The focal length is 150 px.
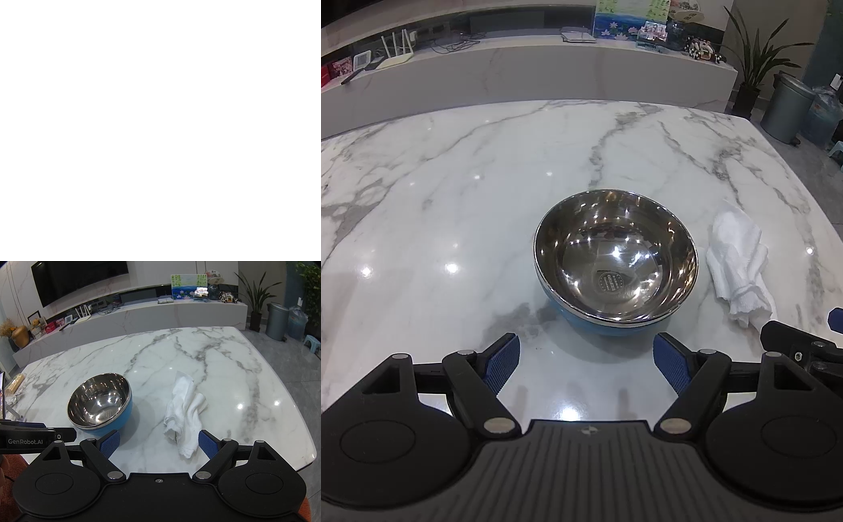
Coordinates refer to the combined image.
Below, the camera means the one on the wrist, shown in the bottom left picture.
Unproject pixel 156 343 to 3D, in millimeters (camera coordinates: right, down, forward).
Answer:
(-14, -177, 485)

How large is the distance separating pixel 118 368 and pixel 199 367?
0.224 metres

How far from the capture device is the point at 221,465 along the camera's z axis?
6.2 cm

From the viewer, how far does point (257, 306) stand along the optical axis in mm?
1143

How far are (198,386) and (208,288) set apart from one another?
1.460 metres

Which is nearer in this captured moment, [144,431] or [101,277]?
[144,431]

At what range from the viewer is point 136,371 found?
1.293 feet

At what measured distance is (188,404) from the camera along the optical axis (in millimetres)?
268

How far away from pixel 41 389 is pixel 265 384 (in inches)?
27.64

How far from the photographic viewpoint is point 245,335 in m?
1.289

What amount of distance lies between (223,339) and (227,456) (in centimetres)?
49.7

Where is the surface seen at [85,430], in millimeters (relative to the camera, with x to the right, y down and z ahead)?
(-116, 52, 211)

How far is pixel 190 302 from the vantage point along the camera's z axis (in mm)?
1208

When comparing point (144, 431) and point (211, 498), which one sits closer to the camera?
point (211, 498)

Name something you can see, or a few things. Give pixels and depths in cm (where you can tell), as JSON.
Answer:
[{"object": "grey bin", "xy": [277, 321], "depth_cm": 104.7}, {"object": "low marble TV bench", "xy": [140, 315], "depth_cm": 130.0}, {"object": "small stool", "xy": [312, 342]}]

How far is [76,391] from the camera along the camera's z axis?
263 mm

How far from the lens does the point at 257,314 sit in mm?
1197

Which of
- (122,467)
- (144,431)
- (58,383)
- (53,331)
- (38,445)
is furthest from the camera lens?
(53,331)
